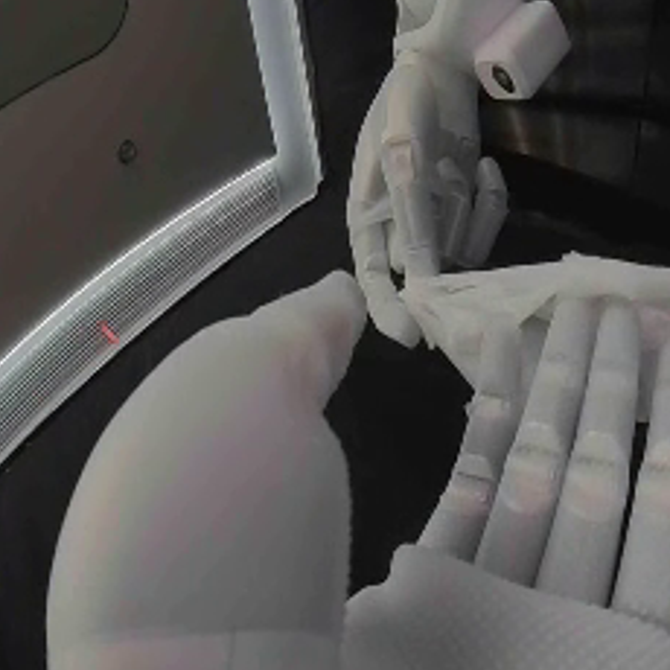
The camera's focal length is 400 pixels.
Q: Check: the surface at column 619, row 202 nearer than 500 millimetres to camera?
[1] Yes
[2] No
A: [2]
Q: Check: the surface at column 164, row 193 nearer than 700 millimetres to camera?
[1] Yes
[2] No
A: [2]
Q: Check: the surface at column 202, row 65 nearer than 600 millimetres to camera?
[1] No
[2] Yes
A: [1]
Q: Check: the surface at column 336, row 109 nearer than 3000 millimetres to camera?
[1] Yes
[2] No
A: [1]
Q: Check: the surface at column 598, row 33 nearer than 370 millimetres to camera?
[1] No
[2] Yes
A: [1]
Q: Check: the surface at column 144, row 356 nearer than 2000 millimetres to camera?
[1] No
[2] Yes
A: [2]
